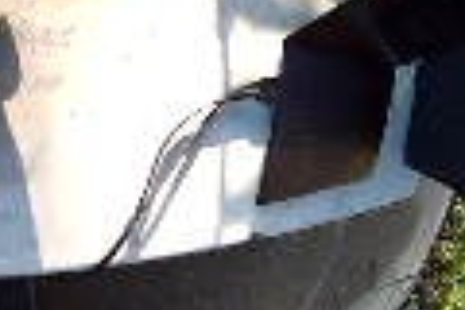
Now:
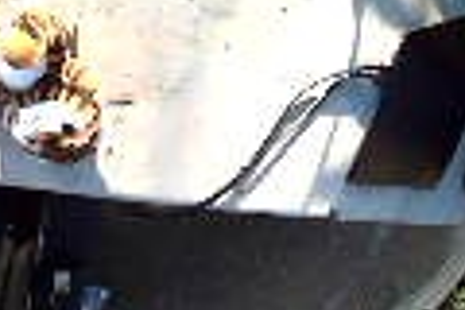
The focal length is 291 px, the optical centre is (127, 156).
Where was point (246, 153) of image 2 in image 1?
[128, 206]
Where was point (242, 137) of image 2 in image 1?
[118, 194]
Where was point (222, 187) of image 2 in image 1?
[116, 243]
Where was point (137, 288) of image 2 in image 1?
out of view
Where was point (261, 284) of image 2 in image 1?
[231, 296]
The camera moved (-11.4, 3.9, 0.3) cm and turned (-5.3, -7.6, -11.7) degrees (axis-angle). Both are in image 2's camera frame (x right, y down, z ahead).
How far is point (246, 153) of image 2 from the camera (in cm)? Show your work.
Match in image 1: (128, 206)
Lens distortion: too large to triangulate
Depth by eye ~ 36.1 cm
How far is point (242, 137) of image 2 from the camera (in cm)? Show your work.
Match in image 1: (118, 194)
Lens distortion: too large to triangulate
Depth by eye ~ 35.0 cm
